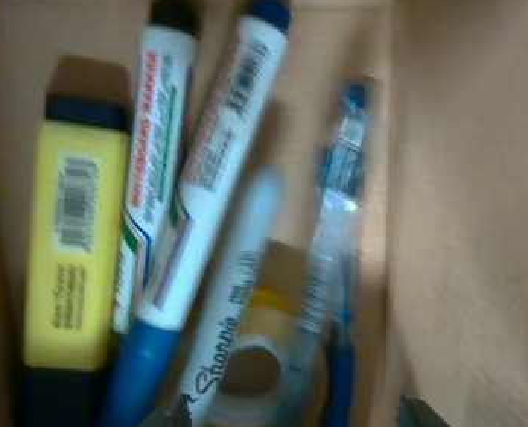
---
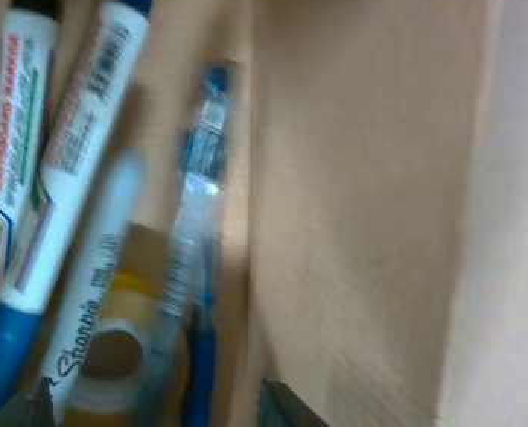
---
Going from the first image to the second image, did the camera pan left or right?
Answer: right
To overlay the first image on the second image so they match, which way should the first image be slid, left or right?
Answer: left
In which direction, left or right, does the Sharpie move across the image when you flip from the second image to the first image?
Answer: right
